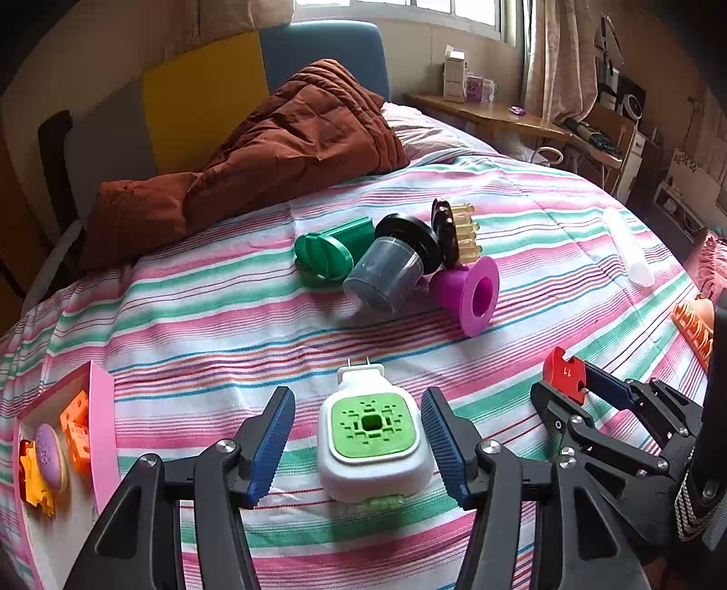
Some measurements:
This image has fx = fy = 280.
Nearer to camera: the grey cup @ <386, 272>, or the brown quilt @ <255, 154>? The grey cup is closer.
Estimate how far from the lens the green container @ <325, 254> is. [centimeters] I'd estimate 20.4 centimeters.
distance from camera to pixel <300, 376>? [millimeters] Close to 174 millimeters.
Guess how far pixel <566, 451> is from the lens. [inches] About 2.6 inches from the camera.
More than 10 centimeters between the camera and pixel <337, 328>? Yes.
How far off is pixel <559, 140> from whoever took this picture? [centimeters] The depth is 69.4 centimeters.
